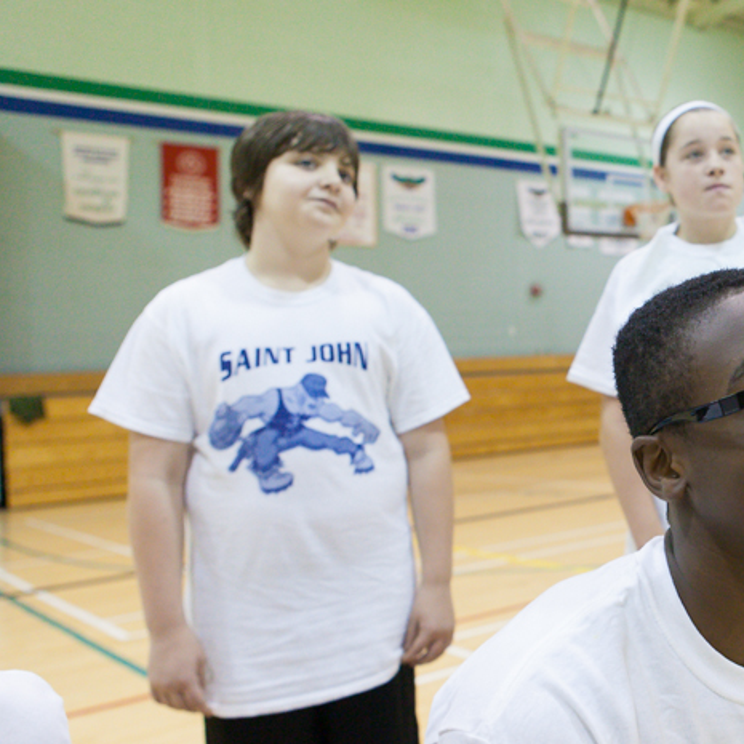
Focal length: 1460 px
- If I'm looking through this camera, how far away is the white headband at [672, 119]? (in m) A rough figure will do.
- 2.0m
- Taking depth into account, what's the distance between the surface at [271, 463] and the white headband at [672, 119]? (in m) A rough figure will do.
- 0.8m
- Say whether the surface at [664, 463] is located less than 1.6m from the camera that shot this.
- yes
- What's the depth of the surface at [351, 469] in this frame? (in m) A rough figure will do.
- 1.7m
- Could you tell me how far apart the surface at [178, 407] and the surface at [664, 463] really are? (in m) A rough figure will do.
- 0.7m
- How far off is the surface at [178, 407] from whoever took this picture? (in m) A rough figure will do.
- 1.6m
- Looking at this photo, what's the depth of the surface at [271, 463]? (in m) A rough figure will do.
- 1.6m
